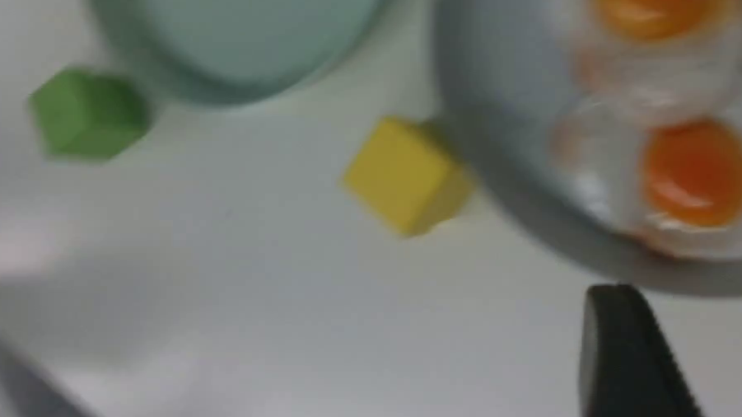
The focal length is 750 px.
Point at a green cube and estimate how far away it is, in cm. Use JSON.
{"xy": [90, 107], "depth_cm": 35.3}
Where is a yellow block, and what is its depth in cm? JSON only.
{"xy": [408, 177], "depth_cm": 28.0}
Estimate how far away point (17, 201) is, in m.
0.425
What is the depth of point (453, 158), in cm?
28.0
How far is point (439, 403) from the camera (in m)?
0.306
